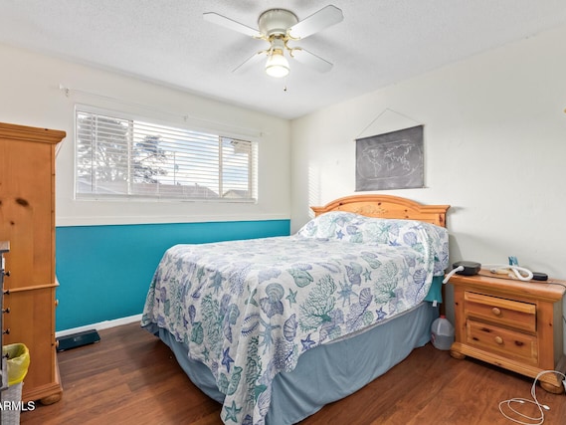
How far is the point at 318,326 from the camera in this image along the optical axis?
155 centimetres

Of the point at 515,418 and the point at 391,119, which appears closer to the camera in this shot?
the point at 515,418

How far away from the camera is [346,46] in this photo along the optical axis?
7.70 feet

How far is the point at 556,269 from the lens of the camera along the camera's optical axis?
2142 mm

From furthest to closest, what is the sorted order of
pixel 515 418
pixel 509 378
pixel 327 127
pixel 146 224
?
pixel 327 127 → pixel 146 224 → pixel 509 378 → pixel 515 418

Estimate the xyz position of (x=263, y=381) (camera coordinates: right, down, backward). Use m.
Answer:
(-0.09, 0.75, -1.30)

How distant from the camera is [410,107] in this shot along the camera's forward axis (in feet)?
9.82

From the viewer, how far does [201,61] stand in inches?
102

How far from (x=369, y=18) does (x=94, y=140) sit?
2552 millimetres

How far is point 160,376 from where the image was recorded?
1.93m

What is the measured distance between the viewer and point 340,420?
5.01 feet

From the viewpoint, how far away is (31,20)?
2029mm

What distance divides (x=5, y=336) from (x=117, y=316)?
54.0 inches

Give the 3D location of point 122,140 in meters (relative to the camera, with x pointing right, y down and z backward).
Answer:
(-1.58, -0.71, -2.89)

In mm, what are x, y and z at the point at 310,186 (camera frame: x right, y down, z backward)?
(384, -355, -4048)

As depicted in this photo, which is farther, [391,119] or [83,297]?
[391,119]

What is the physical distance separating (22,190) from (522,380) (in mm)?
3202

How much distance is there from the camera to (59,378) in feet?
5.78

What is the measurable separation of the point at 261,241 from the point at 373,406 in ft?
5.32

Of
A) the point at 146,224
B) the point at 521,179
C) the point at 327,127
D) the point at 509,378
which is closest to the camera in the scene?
the point at 509,378

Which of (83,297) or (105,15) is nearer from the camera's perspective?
(105,15)

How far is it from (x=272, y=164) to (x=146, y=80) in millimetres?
1814

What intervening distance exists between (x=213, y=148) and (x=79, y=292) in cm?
201
